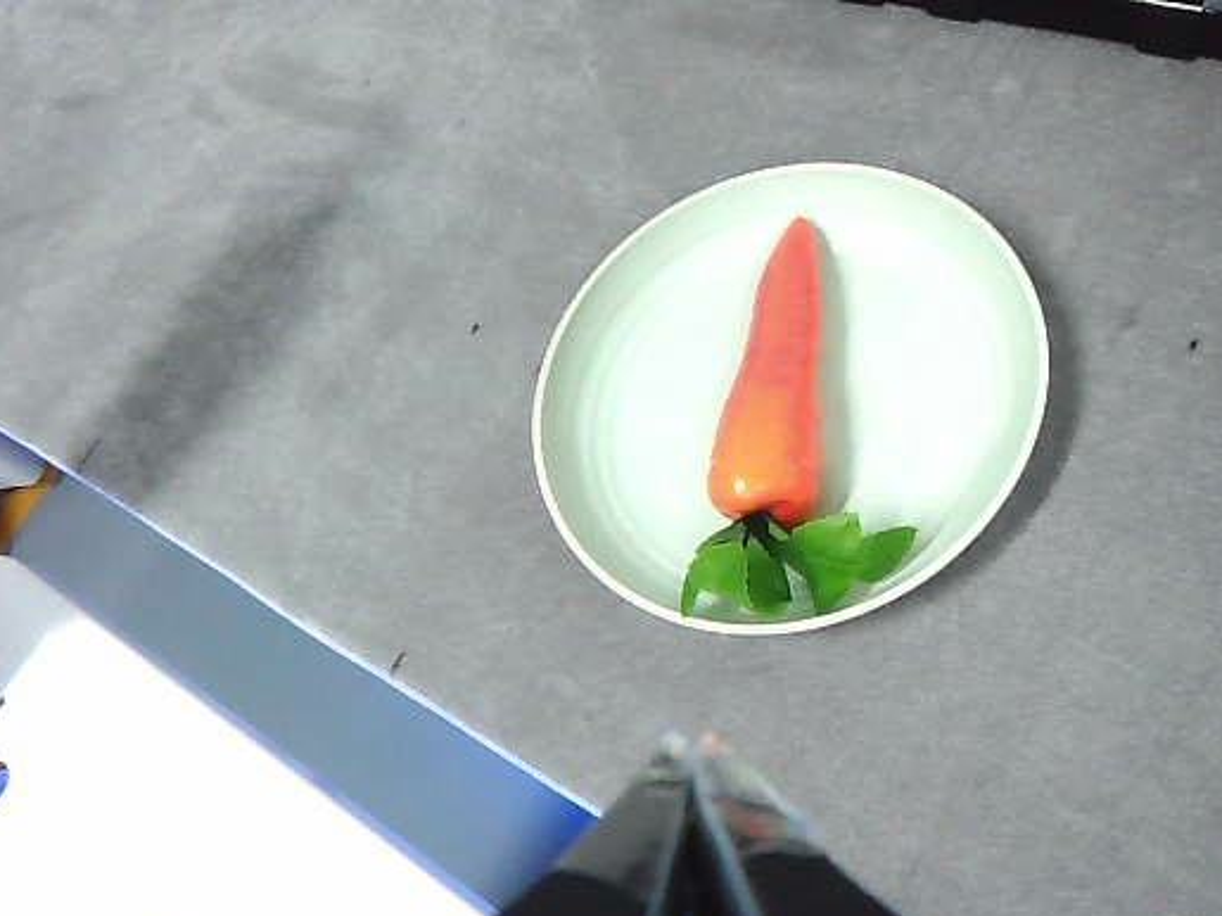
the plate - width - 199 mm.
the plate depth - 419 mm.
